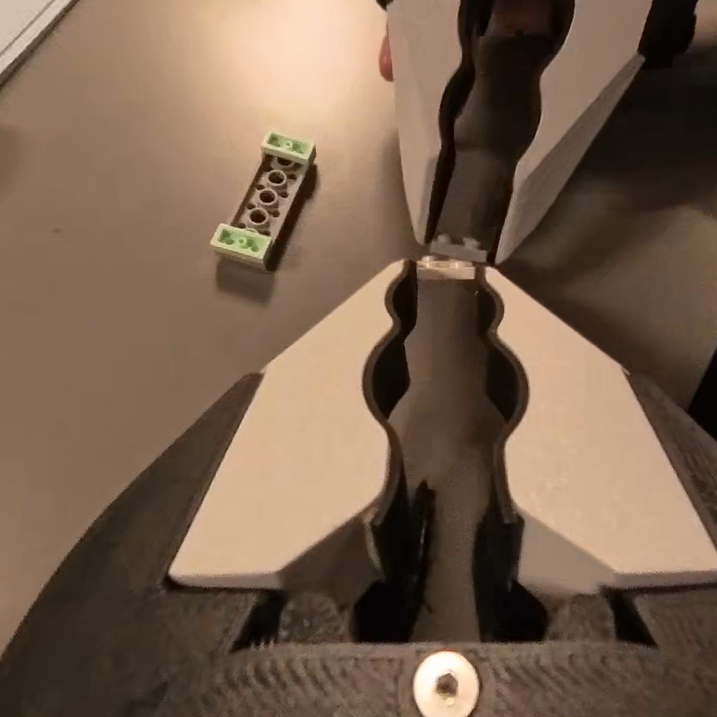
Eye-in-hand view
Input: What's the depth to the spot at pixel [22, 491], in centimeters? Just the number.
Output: 15.2
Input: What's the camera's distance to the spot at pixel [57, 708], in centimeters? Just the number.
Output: 6.1
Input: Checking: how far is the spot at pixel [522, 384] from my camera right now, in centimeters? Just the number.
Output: 9.1
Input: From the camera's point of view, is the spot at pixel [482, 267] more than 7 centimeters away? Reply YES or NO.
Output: YES.
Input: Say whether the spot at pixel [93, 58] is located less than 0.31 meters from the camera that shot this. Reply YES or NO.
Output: YES.
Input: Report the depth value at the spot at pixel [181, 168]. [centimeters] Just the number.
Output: 18.6
